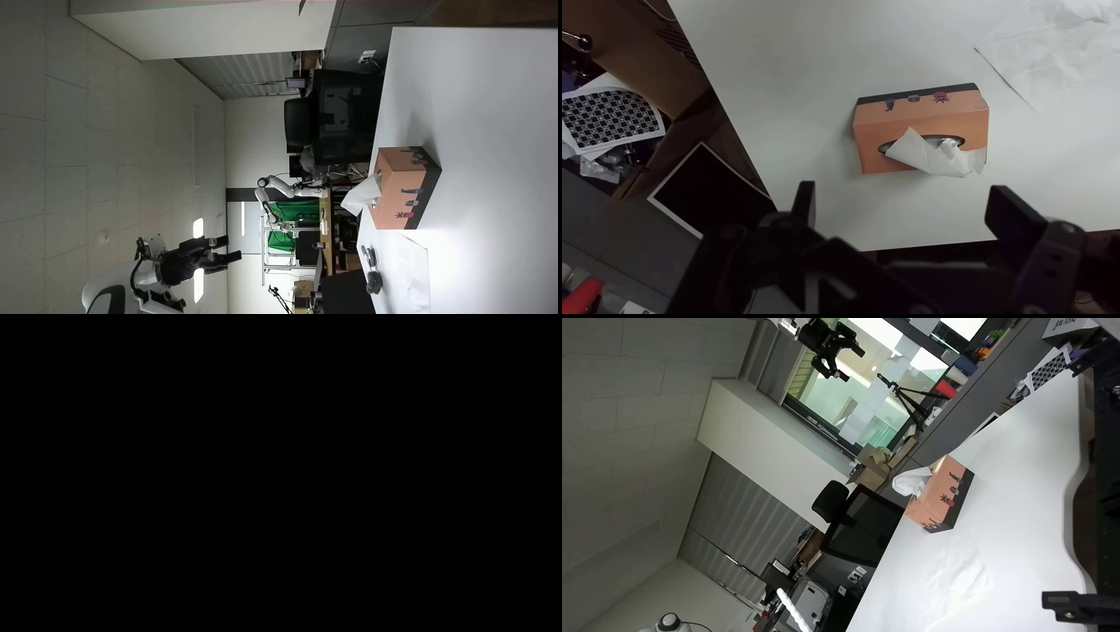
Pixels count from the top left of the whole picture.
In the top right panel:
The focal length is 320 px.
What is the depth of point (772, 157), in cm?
80.6
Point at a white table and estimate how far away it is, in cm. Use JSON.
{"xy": [788, 65], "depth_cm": 66.4}
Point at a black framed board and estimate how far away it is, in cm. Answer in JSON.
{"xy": [710, 187], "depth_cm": 152.8}
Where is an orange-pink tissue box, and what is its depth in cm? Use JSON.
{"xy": [919, 115], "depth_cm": 56.5}
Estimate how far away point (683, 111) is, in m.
1.060
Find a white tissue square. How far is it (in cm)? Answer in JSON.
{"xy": [932, 158], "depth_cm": 52.6}
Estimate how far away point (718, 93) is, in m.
0.720
